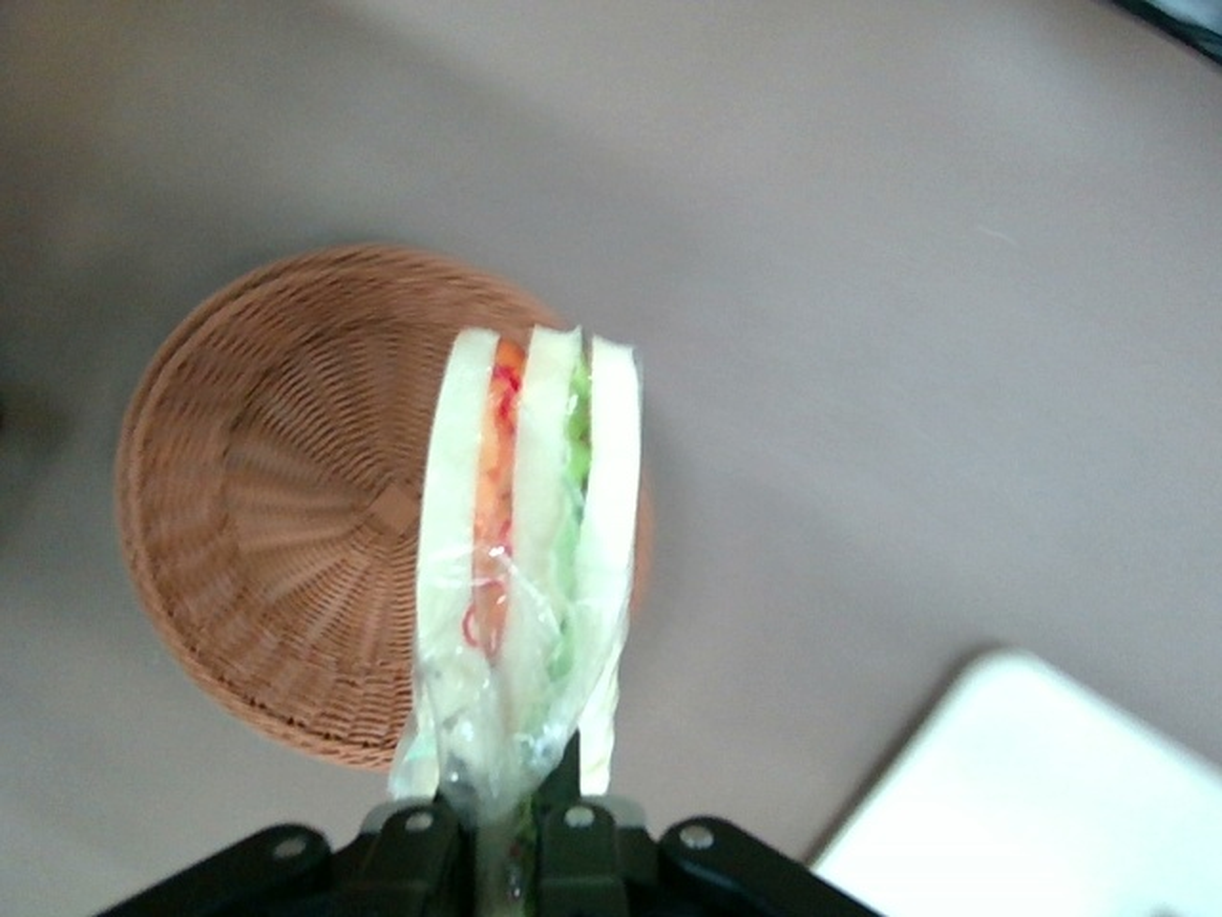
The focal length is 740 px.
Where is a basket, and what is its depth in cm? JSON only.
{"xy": [270, 476], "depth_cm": 43.2}
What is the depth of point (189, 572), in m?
0.41
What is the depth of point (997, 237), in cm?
41.7
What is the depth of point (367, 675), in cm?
44.4
